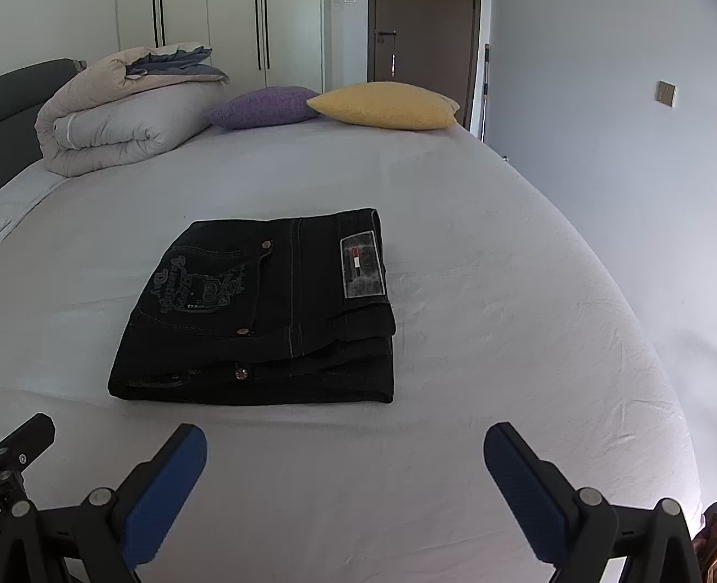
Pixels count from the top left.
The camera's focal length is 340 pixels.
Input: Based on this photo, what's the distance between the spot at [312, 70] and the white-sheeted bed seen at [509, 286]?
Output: About 340.2 centimeters.
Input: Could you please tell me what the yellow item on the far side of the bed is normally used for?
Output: It is a cushion, normally used for resting or supporting the head or back.
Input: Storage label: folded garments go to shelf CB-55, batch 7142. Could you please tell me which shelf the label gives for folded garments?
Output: Shelf CB-55.
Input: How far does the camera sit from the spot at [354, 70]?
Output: About 293.6 centimeters.
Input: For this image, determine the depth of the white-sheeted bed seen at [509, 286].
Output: About 36.0 centimeters.
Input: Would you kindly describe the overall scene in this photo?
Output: The photo shows a bedroom with a large bed covered by a pale sheet, and a folded dark garment lying on it. Bedding and two cushions sit towards the far side, with pale cupboards and a dark door behind. Two gripper jaws with blue pads reach in from the bottom of the view.
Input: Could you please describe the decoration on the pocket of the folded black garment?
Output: The pocket has an ornate embroidered design in grey thread.
